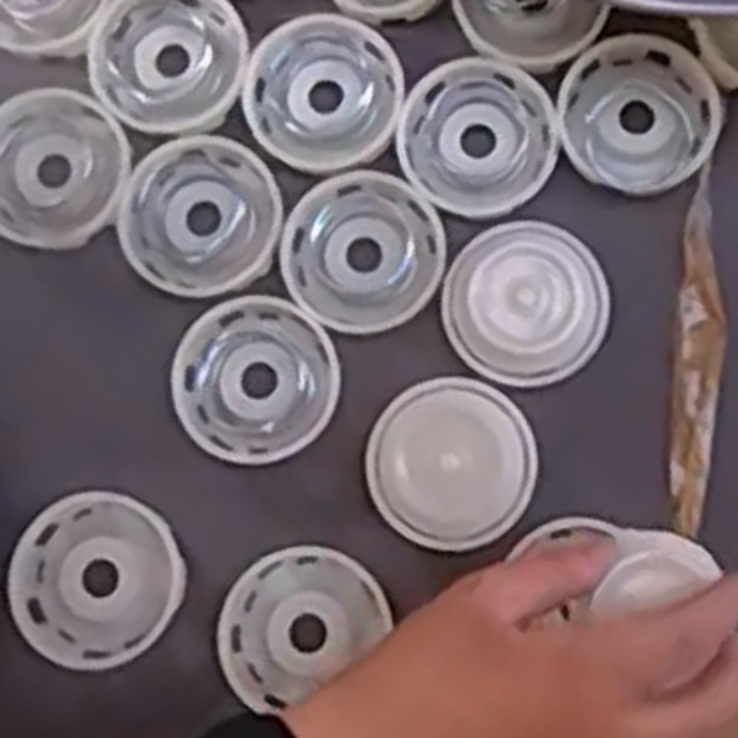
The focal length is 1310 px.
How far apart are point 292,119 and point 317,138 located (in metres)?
0.013

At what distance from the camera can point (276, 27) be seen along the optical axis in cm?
51.8

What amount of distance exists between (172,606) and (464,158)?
0.203 m

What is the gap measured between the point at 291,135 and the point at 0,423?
6.18 inches

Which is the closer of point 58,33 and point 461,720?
point 461,720

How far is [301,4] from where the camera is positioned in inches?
20.80

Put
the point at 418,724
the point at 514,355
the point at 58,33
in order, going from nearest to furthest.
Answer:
the point at 418,724 → the point at 514,355 → the point at 58,33

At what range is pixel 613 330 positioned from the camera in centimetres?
50.4

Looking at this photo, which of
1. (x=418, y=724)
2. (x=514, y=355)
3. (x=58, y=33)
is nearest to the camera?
(x=418, y=724)

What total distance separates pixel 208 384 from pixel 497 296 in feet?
0.381

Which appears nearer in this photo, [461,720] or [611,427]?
[461,720]

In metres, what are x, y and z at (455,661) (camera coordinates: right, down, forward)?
(0.026, 0.085, 0.388)

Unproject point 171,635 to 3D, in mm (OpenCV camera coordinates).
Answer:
(-73, 99, 507)

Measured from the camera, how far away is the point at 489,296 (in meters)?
0.486

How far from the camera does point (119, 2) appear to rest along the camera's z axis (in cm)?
52.8

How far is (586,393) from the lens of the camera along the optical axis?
1.626 feet

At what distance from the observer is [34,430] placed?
0.516 metres

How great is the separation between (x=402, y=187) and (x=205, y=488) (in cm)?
13.7

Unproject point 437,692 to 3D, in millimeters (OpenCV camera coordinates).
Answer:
(20, 92, 384)

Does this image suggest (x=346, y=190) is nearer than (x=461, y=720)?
No

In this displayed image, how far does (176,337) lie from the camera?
0.520 m

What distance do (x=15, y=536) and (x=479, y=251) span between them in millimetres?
207

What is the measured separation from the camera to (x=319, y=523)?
1.633ft
